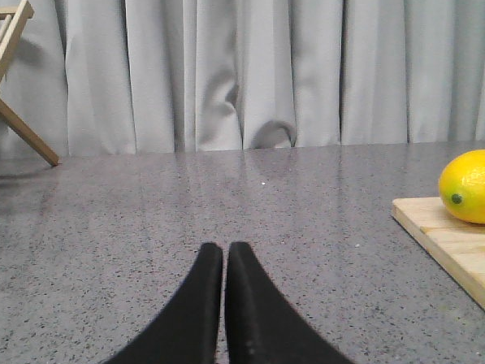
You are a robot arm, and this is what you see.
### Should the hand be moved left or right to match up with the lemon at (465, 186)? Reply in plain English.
Relative to the gripper, the lemon at (465, 186) is on the right.

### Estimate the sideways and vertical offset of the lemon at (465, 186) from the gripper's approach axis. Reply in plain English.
Aligning the claw with the lemon at (465, 186) in the gripper frame takes 198mm right and 66mm down.

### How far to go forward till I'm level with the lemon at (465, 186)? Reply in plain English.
For the fingertips to be even with the lemon at (465, 186), the arm must advance 199mm.

